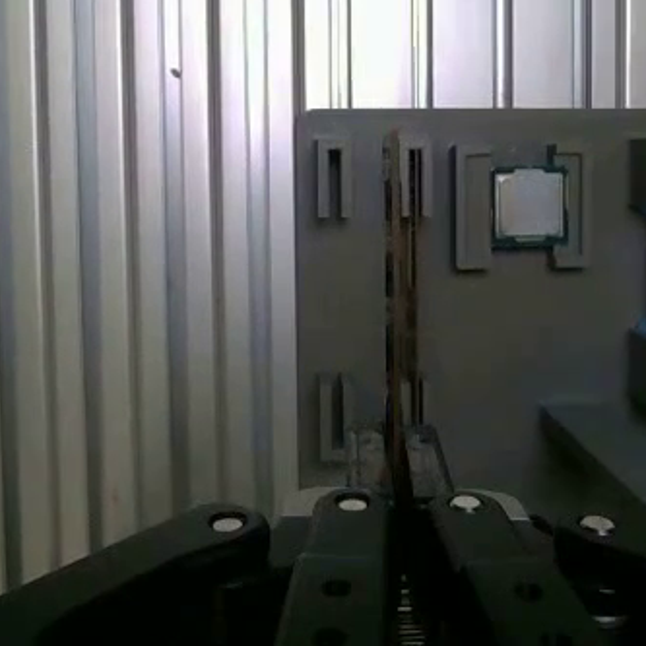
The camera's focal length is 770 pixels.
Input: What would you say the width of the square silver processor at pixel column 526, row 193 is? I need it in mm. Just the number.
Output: 33
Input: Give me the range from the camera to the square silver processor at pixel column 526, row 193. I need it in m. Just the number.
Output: 0.351
